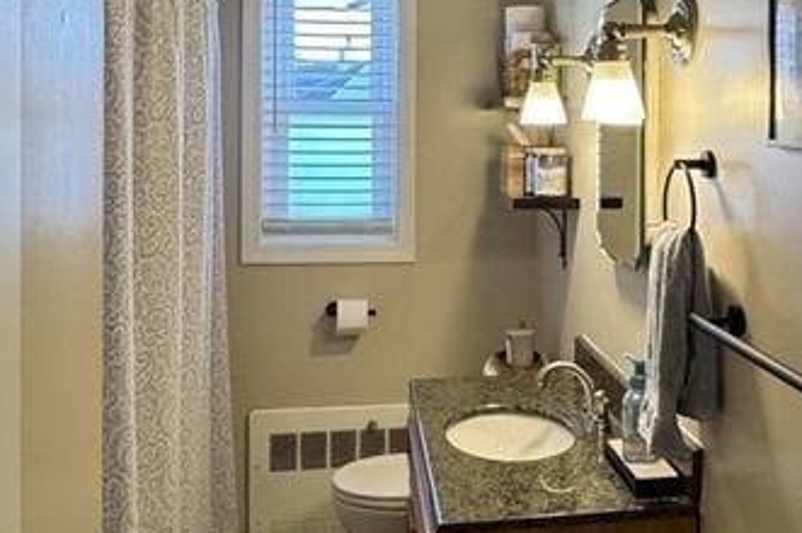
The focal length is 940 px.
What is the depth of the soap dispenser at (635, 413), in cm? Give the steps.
Opposite edges: (633, 358), (638, 456)
Physical size ≈ 19.9 cm
Apparent size = √((638 - 633)² + (456 - 358)²) = 98 px
Distance from the camera = focal length × physical size / apparent size = 940 × 19.9 / 98 = 190.9 cm
